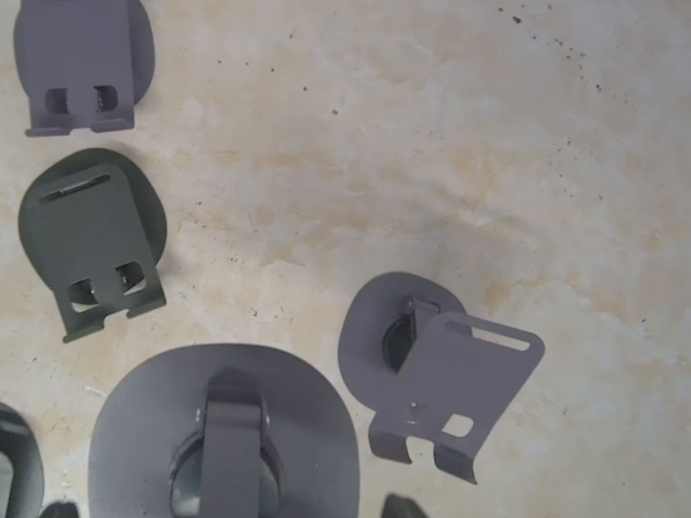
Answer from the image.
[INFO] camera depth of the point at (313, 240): 12.1 in
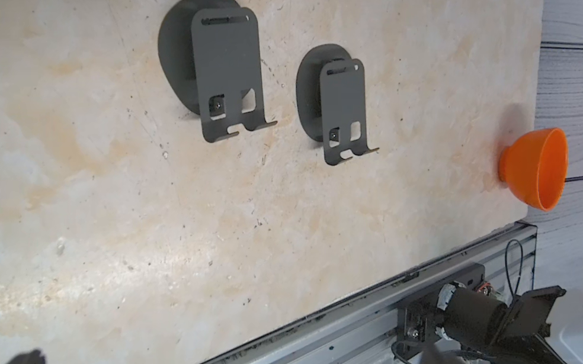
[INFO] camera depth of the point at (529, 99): 27.4 in
